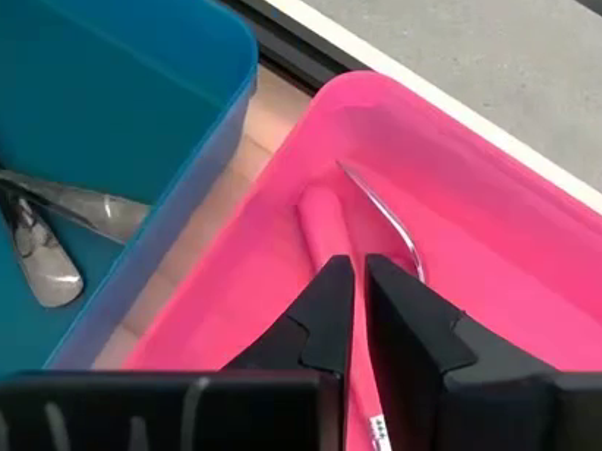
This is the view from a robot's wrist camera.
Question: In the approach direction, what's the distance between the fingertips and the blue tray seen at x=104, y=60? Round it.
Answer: 14 centimetres

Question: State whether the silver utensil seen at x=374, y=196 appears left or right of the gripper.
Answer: Right

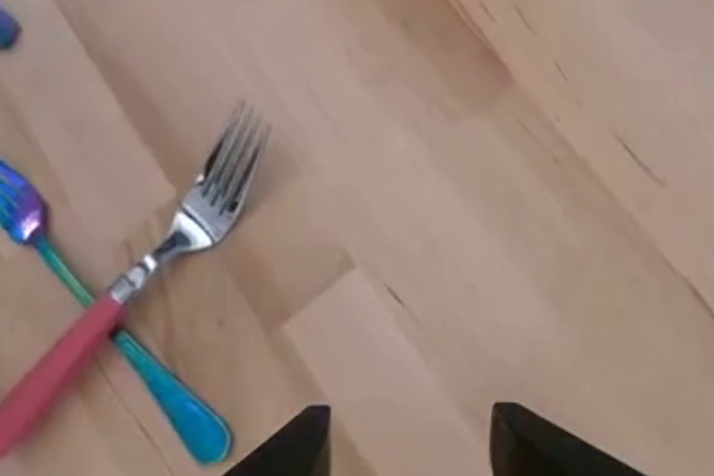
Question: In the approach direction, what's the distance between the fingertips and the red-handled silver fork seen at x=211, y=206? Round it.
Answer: 17 centimetres

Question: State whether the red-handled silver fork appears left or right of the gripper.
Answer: Left

